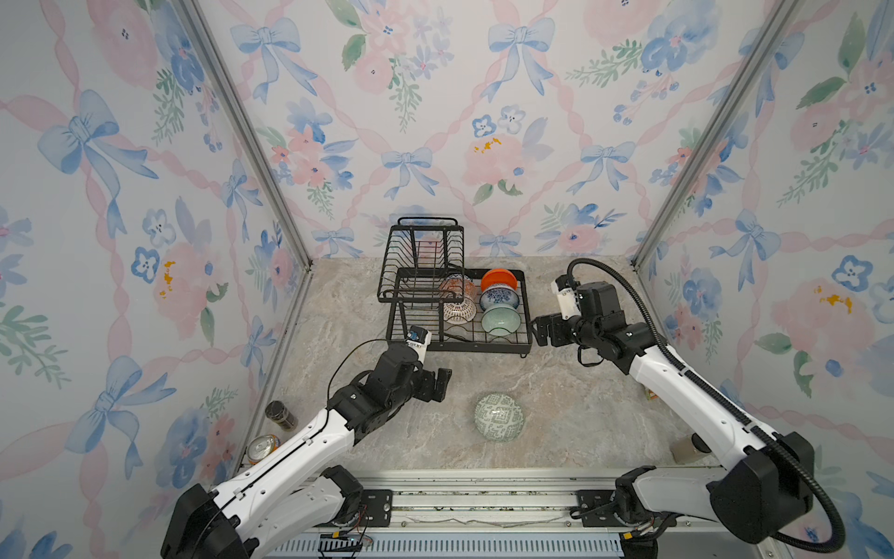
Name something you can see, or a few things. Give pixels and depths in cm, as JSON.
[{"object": "white patterned bowl", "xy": [462, 312], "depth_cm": 105.8}, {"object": "blue floral bowl", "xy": [498, 295], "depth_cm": 107.3}, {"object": "pale green bowl", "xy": [501, 320], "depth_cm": 100.7}, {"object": "orange bowl", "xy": [496, 276], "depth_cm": 107.3}, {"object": "black-lidded jar", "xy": [681, 452], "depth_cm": 82.0}, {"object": "green patterned bowl", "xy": [499, 418], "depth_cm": 87.3}]
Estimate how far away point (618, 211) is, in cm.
111.6
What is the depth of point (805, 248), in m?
0.67
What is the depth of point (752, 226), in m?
0.80
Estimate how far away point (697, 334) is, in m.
0.97
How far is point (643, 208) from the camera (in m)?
1.10
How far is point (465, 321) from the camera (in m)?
1.05
